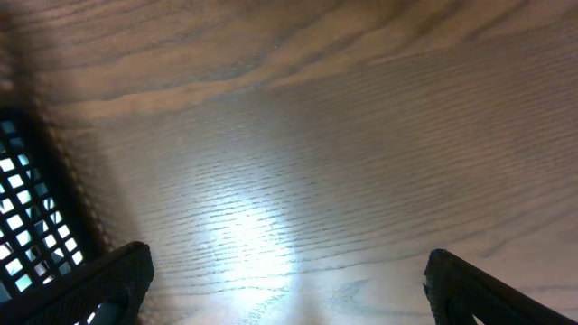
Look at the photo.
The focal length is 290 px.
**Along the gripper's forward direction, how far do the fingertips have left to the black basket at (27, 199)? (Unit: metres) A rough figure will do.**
0.11 m

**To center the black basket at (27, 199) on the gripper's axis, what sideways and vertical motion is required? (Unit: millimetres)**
left 191 mm, then down 43 mm

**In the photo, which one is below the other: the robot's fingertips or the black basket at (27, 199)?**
the robot's fingertips

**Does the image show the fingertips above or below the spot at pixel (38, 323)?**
above

